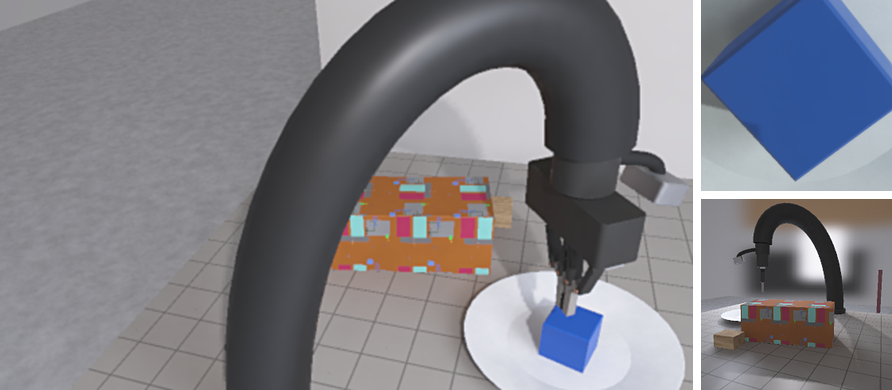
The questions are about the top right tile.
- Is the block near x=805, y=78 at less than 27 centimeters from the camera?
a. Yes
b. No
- a
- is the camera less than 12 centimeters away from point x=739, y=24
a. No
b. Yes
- a
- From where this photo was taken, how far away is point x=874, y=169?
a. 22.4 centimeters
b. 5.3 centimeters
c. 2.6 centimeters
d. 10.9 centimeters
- a
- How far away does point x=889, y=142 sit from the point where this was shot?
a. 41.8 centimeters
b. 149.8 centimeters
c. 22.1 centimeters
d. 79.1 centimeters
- c
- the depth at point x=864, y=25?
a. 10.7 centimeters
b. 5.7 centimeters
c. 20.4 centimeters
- c
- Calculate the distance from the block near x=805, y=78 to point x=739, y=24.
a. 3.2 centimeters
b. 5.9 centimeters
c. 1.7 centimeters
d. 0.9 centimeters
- b
